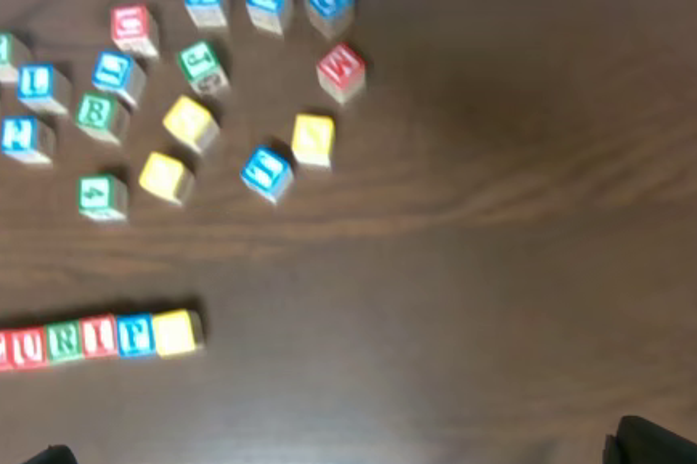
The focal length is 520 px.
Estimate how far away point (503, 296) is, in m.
0.429
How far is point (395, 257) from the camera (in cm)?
43.9
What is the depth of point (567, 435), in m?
0.414
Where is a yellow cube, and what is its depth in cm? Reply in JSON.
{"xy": [315, 127], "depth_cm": 42.4}
